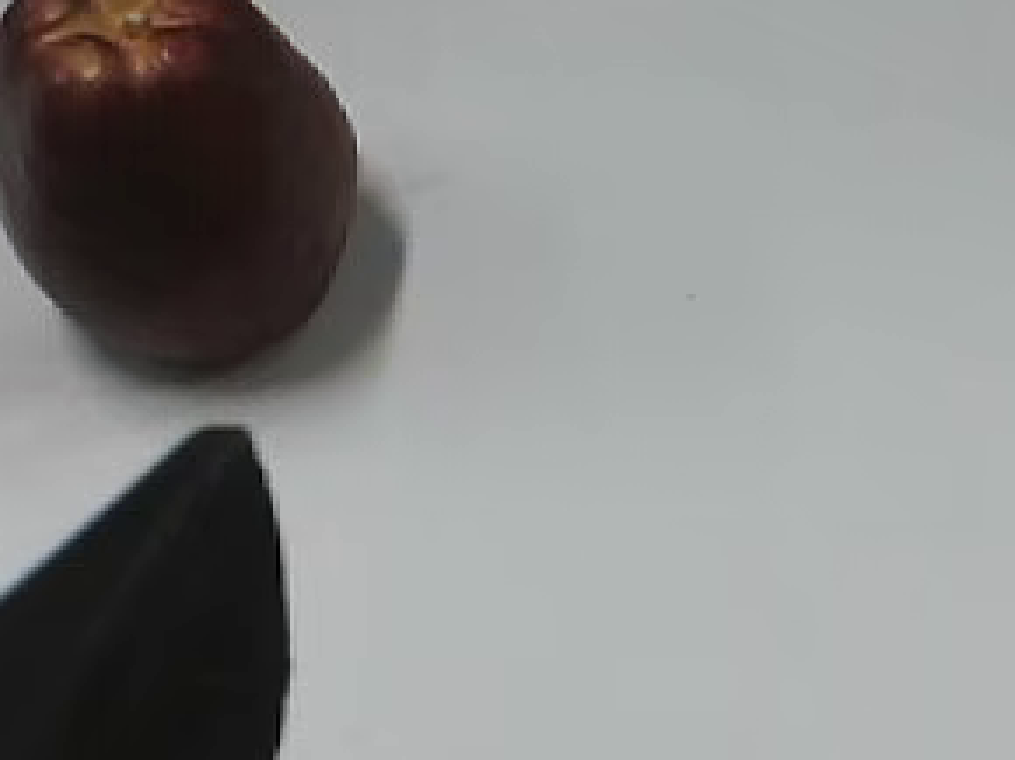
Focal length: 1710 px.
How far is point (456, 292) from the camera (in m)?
0.39
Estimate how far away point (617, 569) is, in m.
0.35
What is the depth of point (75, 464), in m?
0.36
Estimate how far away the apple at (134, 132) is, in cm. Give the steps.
Actual span ≈ 8.5 cm
Opposite edges: (10, 8), (312, 310)
Span in the image = √((312 - 10)² + (310 - 8)²) = 427 px
Depth = focal length · actual span / span in the image = 1710 · 8.5 / 427 = 34.0 cm
